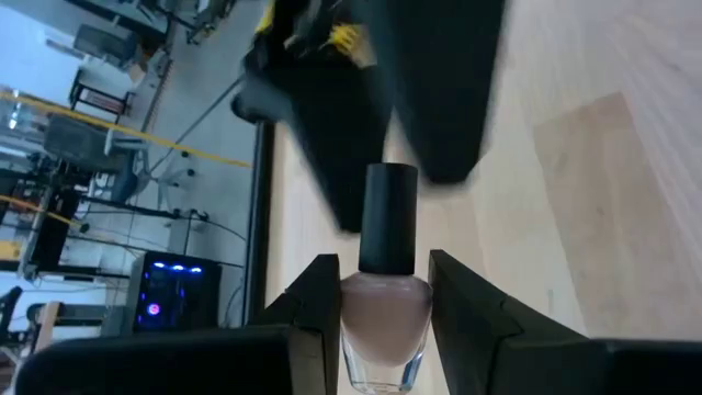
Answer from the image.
Query: If you slide a sheet of paper down over the printed photo from its top edge, which of the pale pink nail polish bottle at (385, 318) or the black cap at (388, 219) gets hidden first? Return JSON.
Result: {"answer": "the black cap"}
Query: Rotate this image 180 degrees: would the black cap at (388, 219) then appear lower than the pale pink nail polish bottle at (385, 318)? Return JSON.
Result: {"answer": "yes"}
